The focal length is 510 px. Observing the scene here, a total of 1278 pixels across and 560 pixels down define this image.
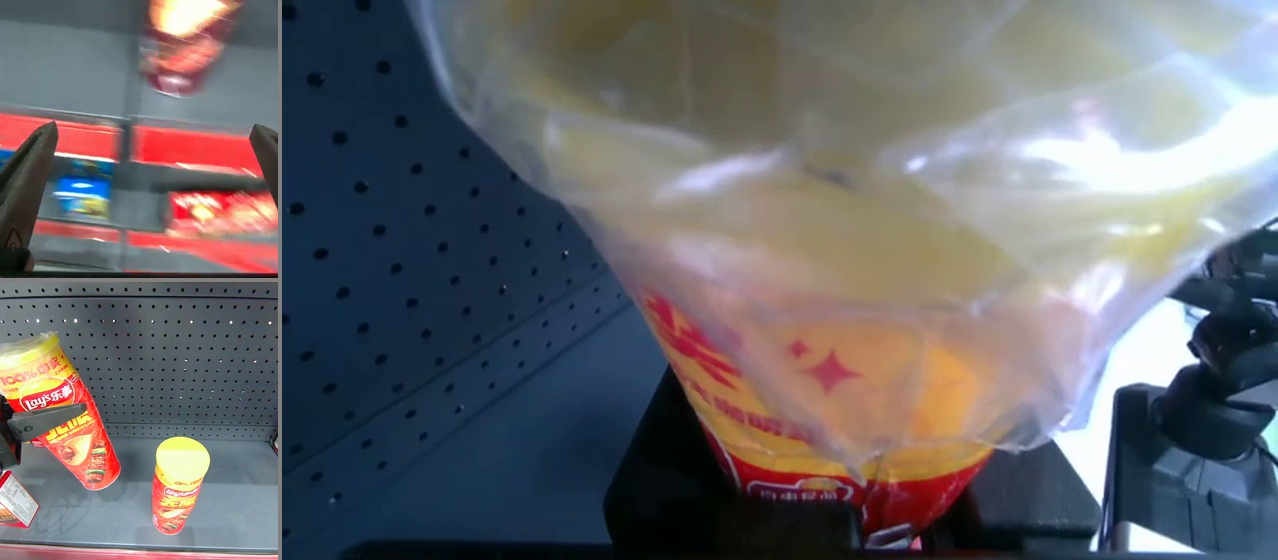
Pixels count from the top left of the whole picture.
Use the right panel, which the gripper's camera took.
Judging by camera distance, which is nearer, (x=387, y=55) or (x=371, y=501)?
(x=387, y=55)

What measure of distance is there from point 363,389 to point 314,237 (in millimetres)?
123

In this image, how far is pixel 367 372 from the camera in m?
0.355

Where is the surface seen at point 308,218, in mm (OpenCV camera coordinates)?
(-271, -40, 288)

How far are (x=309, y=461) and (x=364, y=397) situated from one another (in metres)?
0.052

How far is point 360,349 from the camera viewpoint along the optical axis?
0.345m

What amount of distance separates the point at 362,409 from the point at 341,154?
190mm

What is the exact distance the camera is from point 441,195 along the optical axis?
34.1cm

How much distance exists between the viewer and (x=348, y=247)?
31.1 cm

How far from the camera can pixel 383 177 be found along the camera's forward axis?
0.308 metres

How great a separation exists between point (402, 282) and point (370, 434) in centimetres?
12.8

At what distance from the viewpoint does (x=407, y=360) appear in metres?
0.375

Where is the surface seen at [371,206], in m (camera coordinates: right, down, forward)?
(-0.253, -0.050, 0.311)

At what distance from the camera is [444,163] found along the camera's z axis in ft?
1.092

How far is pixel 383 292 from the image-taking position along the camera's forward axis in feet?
1.120

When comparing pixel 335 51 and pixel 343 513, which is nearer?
pixel 335 51
